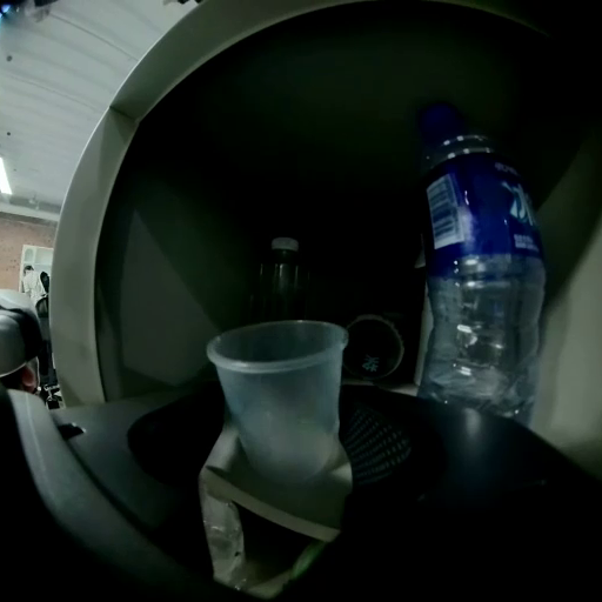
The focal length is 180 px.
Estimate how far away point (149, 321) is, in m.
0.130
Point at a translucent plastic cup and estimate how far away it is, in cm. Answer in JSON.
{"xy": [280, 370], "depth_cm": 6.4}
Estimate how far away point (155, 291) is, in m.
0.133
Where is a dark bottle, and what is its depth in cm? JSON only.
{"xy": [280, 295], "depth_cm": 22.8}
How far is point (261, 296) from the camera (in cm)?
23.9
